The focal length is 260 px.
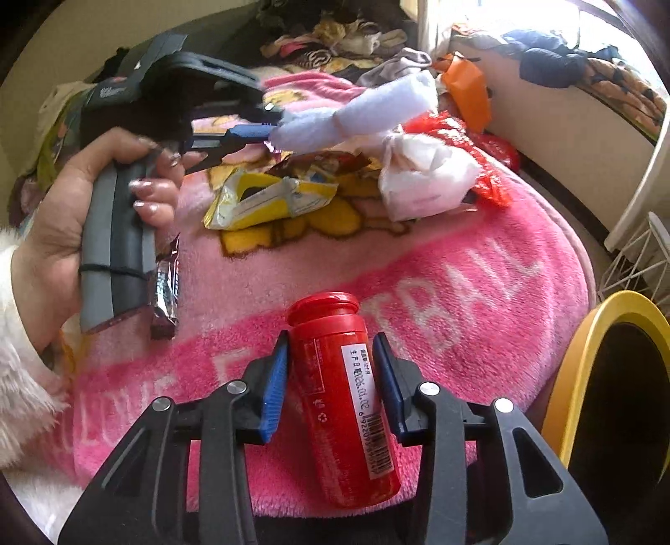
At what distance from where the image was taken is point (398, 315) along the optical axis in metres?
0.148

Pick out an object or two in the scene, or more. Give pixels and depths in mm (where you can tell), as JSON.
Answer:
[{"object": "fuzzy white sleeve", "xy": [17, 356]}, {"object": "dark foil wrapper", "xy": [166, 294], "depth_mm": 145}, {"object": "red plastic bag", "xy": [487, 168], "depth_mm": 199}, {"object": "torn yellow snack packet", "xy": [268, 197], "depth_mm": 191}, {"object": "round dark-mouthed bin", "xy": [586, 361]}, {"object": "white plastic bag", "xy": [423, 176], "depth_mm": 142}]

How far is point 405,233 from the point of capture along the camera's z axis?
0.183m

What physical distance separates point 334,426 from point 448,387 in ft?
0.246

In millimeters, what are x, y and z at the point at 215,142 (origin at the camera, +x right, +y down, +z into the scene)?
(-106, -118, 190)

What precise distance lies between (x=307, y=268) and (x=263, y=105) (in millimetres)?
135

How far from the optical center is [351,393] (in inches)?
3.42

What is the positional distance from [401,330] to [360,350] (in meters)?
0.057

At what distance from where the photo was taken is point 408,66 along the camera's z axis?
3.173 ft

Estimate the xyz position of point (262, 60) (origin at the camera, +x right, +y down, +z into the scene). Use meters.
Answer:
(-0.515, -1.548, 1.315)

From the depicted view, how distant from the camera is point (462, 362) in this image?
0.129 meters

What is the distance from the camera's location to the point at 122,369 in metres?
0.127

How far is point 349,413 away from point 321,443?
0.059 ft

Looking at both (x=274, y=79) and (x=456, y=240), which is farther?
(x=274, y=79)

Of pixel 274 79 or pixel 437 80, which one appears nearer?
pixel 274 79

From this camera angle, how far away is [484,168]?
196 mm

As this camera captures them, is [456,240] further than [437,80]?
No

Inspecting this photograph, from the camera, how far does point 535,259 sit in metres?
0.160
